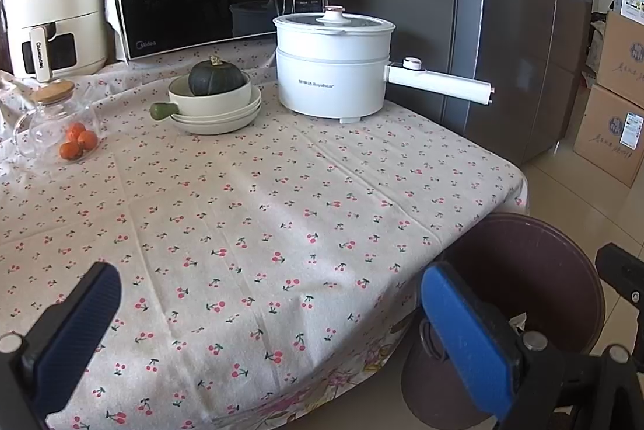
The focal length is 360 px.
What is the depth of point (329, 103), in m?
0.63
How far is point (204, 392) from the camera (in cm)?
26.5
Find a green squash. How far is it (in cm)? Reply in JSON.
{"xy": [209, 77], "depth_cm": 60.4}
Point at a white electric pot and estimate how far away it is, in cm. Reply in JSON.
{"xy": [336, 70], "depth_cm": 59.6}
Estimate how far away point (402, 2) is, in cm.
74.8
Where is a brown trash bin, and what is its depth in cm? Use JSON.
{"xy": [517, 262], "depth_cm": 44.6}
